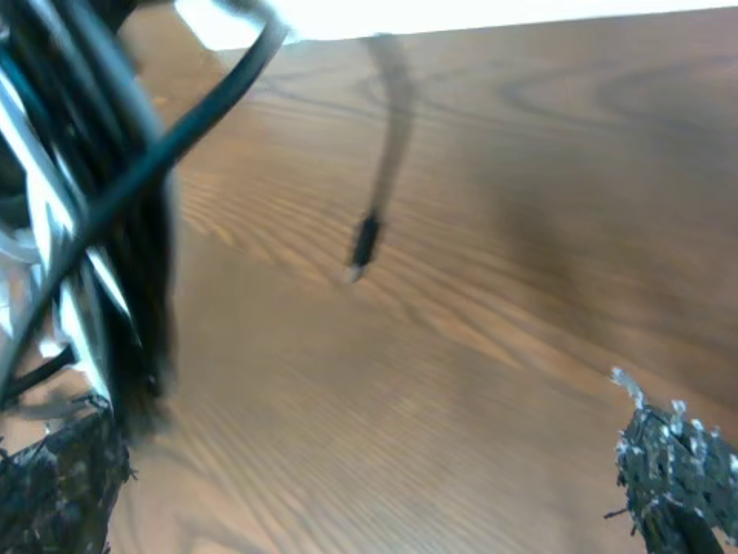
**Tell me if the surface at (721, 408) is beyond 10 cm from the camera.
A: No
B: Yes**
B

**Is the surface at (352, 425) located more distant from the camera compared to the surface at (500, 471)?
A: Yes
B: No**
A

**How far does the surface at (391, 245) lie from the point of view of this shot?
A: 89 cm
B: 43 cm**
B

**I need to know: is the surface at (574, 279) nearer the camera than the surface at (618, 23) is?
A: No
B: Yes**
B

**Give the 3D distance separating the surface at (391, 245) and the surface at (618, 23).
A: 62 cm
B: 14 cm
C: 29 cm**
C

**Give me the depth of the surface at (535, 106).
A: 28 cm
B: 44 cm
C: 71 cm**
B

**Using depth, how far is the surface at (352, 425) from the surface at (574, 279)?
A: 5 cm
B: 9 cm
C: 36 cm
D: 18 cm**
D

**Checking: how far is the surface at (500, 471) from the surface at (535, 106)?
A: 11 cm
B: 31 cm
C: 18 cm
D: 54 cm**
B

